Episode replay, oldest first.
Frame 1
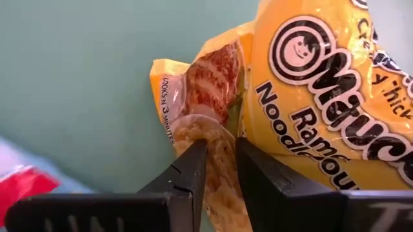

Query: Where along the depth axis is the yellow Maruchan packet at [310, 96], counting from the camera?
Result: 8.0 cm, roughly.
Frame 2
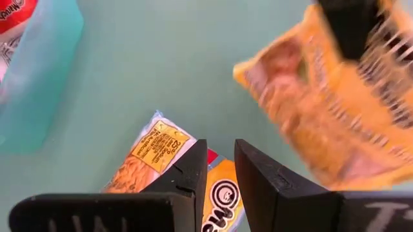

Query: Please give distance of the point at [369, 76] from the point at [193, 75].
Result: That's roughly 15.6 cm.
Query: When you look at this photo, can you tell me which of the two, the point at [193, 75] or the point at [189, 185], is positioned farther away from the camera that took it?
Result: The farther one is the point at [193, 75].
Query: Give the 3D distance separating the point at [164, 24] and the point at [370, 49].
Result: Around 20.9 cm.
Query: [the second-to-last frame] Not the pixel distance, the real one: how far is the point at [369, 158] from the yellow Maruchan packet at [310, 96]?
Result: Around 3.0 cm.
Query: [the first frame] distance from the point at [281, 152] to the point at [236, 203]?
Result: Just about 3.5 cm.
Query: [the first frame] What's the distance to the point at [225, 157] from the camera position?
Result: The depth is 10.4 cm.
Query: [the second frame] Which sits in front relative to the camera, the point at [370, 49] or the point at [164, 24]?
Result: The point at [370, 49] is the nearer one.
